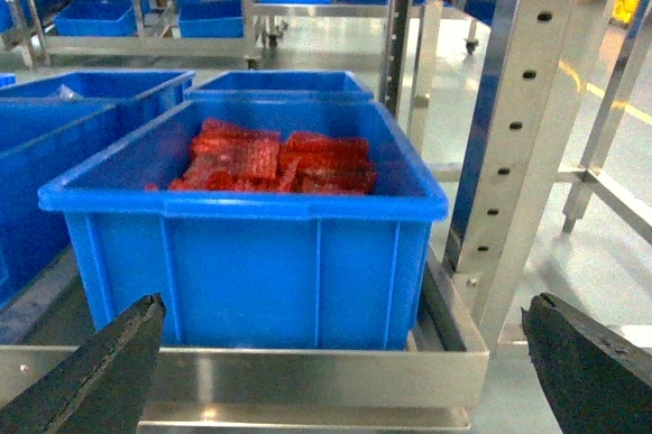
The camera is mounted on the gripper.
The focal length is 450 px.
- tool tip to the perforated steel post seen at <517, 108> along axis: 0.339 m
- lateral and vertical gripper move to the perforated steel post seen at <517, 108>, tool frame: 0.190 m right; 0.063 m down
